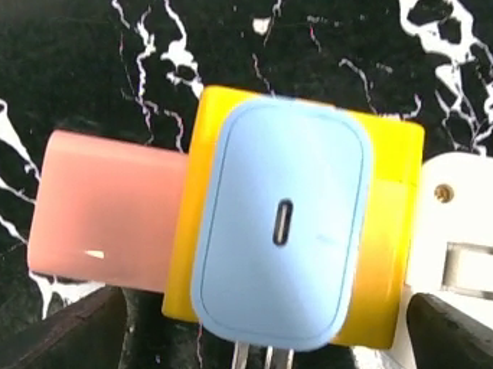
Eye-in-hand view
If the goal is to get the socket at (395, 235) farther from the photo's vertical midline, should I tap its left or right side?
Left.
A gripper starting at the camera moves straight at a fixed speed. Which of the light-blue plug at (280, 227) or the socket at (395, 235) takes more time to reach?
The socket.
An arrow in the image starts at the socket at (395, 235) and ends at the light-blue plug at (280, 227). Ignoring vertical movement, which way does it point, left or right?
Left.
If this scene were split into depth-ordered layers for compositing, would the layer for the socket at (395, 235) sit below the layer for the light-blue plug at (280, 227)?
Yes.
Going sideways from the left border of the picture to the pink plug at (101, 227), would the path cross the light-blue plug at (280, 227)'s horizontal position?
No.
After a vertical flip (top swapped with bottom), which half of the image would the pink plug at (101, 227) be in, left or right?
Left.
